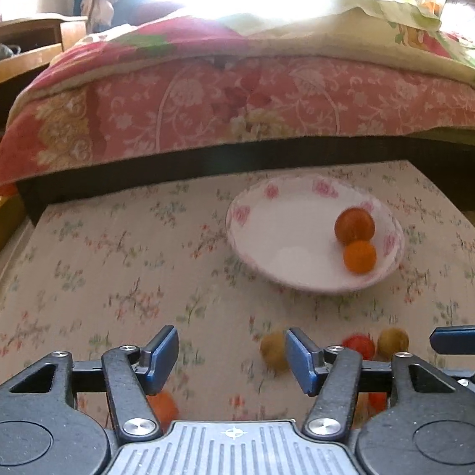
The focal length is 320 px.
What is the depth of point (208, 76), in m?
0.349
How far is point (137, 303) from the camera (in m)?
0.276
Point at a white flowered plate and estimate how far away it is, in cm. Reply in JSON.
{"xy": [277, 237], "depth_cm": 32.7}
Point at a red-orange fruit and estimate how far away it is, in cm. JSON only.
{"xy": [354, 225], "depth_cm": 28.8}
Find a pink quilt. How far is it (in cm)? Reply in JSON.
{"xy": [254, 99], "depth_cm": 36.9}
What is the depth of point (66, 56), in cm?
34.4
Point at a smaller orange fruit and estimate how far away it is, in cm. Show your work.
Position in the image: (360, 255)
Edges: (359, 240), (359, 275)
Size in pixels = 275 - 240 = 35 px
Real size ~ 3.2 cm
Depth = focal length * real size / size in pixels = 320 * 3.2 / 35 = 29.3 cm
